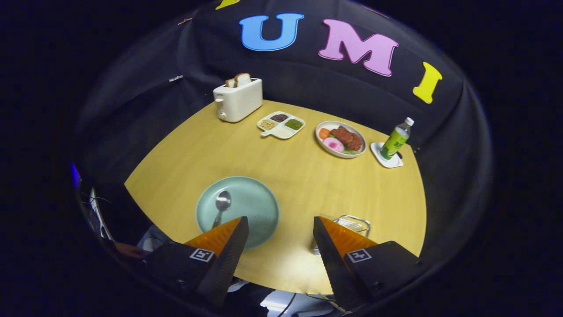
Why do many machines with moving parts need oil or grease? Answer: Lubrication reduces friction between the moving parts, so they wear less and stay cooler.
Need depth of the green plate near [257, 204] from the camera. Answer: 13.1 in
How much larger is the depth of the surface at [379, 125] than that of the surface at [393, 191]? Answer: 10.6 in
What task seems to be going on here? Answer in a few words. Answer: Setting or serving a meal
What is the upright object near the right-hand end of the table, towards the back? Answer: A green-labelled drink bottle
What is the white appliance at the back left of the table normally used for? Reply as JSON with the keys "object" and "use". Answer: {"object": "toaster", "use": "toasting slices of bread"}
